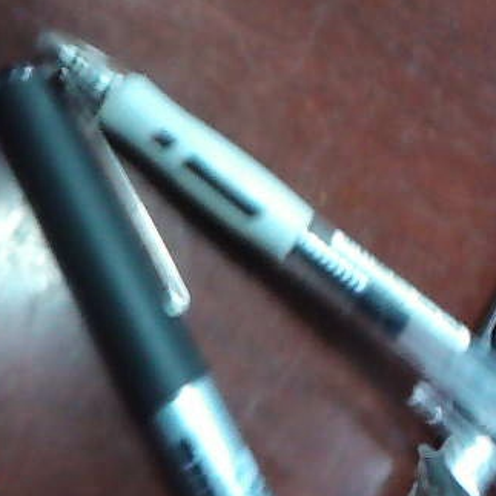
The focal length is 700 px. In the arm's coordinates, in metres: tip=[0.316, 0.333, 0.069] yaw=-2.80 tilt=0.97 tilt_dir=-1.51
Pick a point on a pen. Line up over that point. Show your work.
Pen: at (158, 372)
Spot straight below the gripper: (185, 460)
Gap right in the image: about -0.005 m
Gap up in the image: about 0.012 m
Image right, in the arm's axes = (cos(yaw), sin(yaw)) = (cos(-2.80), sin(-2.80)) = (-0.942, -0.335)
Image up, in the arm's axes = (-sin(yaw), cos(yaw)) = (0.335, -0.942)
Move = gap right * image right + gap up * image up = -0.005 * (-0.942, -0.335) + 0.012 * (0.335, -0.942) = (0.009, -0.010) m
New position = tip + move = (0.316, 0.333) + (0.009, -0.010) = (0.325, 0.323) m
Distance to move = sqrt(0.009^2 + (-0.010)^2) = 0.013 m
Lined up before moving (within 0.02 m)? 0.013 < 0.02, so yes
